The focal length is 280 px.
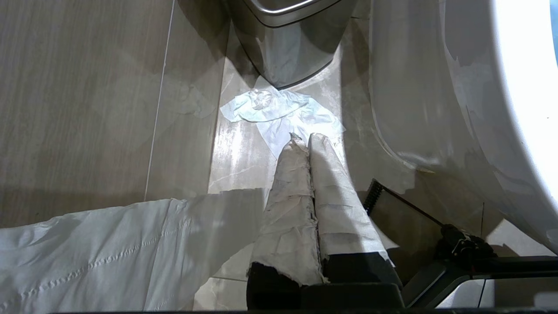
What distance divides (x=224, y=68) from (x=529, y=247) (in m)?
0.774

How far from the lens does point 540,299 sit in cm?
37.8

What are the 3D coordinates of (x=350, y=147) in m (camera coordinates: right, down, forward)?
(0.158, -0.030, 0.643)

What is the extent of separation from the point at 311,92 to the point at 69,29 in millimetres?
501

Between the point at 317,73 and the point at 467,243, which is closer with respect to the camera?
the point at 467,243

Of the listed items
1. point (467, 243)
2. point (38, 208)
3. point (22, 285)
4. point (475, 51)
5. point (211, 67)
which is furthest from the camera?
point (211, 67)

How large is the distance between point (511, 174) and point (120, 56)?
0.365 metres

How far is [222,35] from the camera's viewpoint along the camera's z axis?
2.004 feet

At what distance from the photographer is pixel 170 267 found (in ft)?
0.644

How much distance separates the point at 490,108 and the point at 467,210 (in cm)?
48.4

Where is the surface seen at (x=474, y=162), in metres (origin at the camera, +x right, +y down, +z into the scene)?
(0.191, 0.002, 0.280)

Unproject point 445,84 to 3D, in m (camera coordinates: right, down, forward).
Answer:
(0.183, -0.084, 0.315)

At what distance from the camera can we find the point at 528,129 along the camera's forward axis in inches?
8.33

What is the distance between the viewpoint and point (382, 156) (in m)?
0.642

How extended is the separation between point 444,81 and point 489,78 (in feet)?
0.306

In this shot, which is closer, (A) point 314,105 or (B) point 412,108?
(B) point 412,108

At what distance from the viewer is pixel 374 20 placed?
0.644m

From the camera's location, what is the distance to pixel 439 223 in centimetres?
61.5

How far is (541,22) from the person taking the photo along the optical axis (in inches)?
8.55

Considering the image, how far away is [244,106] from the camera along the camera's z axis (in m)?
0.645

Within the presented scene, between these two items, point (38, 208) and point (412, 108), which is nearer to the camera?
point (38, 208)

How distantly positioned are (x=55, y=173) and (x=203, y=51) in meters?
0.357

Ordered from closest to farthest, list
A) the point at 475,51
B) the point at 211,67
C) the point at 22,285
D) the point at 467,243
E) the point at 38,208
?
the point at 22,285 → the point at 38,208 → the point at 475,51 → the point at 467,243 → the point at 211,67
